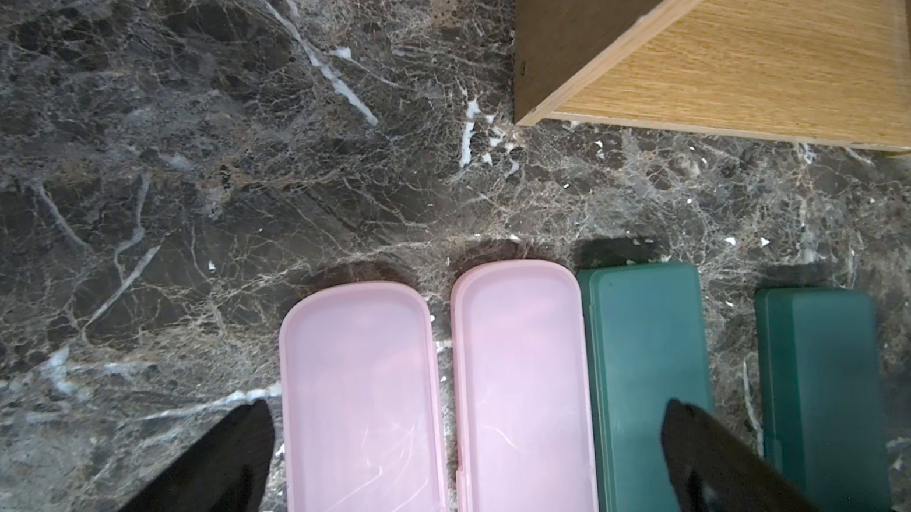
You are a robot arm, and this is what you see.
the green case at pixel (816, 326) L/R	Right
fingertip plane to the green case at pixel (816, 326)	13 centimeters
